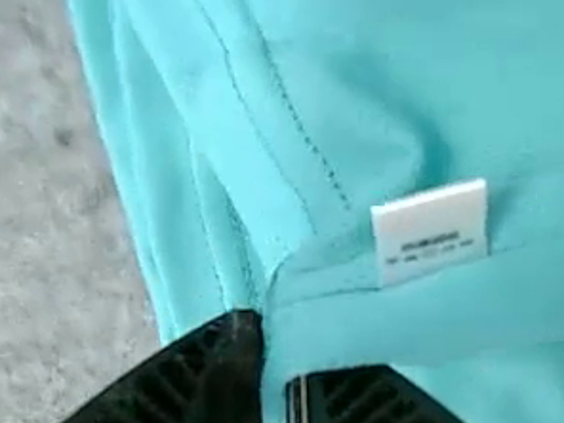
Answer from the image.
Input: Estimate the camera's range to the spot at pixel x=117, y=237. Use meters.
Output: approximately 0.176 meters
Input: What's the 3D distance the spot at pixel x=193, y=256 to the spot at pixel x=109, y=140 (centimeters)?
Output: approximately 2.7 centimeters
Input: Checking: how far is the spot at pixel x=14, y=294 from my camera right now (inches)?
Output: approximately 7.2 inches
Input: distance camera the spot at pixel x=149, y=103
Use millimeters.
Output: approximately 149 millimeters
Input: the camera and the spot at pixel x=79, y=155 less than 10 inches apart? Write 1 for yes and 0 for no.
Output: 1
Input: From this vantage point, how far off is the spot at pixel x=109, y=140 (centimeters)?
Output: approximately 16.2 centimeters
